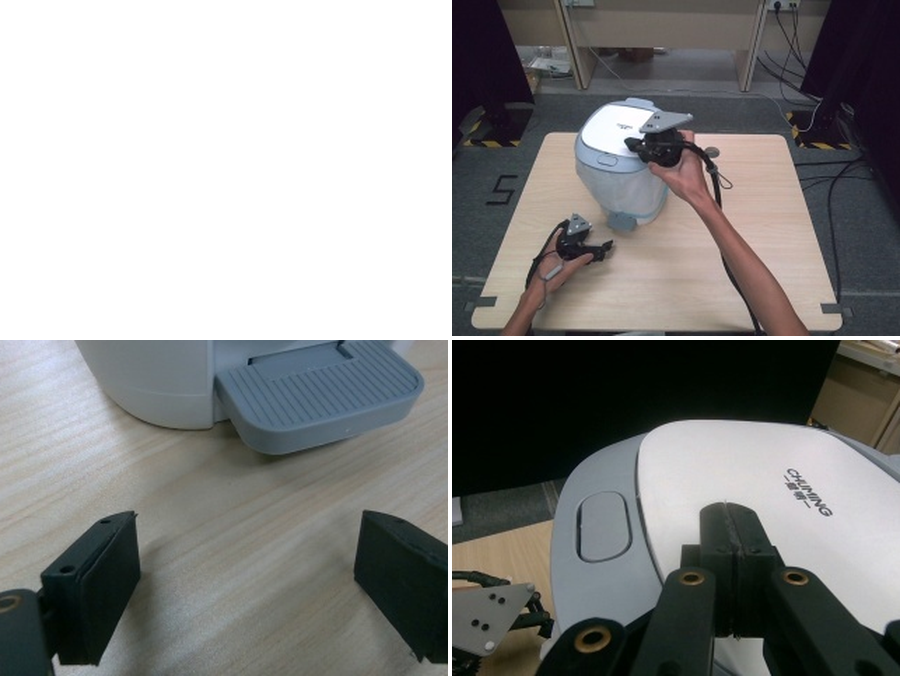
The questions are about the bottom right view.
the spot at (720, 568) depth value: 80 mm
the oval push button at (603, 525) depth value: 115 mm
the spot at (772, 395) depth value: 1196 mm
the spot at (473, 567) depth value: 396 mm
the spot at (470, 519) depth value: 1493 mm
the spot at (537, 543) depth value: 433 mm
